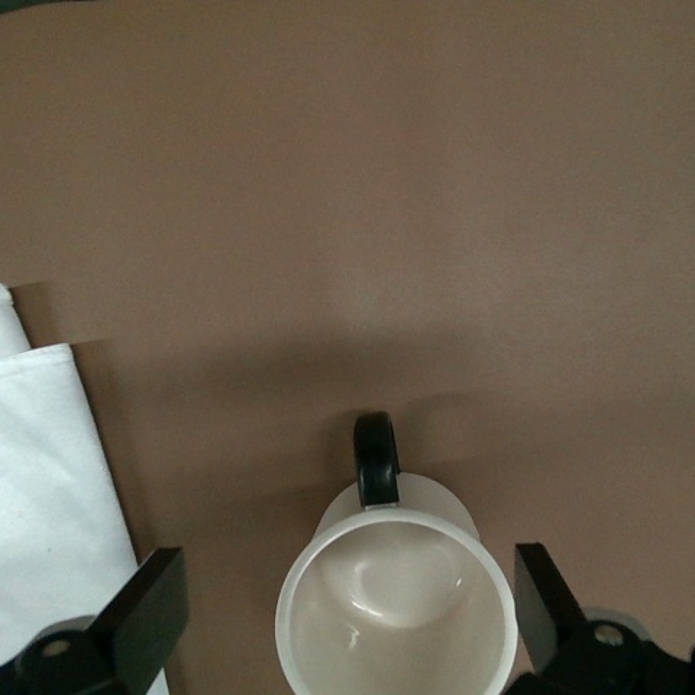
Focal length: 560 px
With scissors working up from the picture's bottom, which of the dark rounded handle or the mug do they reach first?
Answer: the mug
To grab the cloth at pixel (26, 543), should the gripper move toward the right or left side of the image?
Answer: left
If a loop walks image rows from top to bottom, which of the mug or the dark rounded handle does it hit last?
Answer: the mug
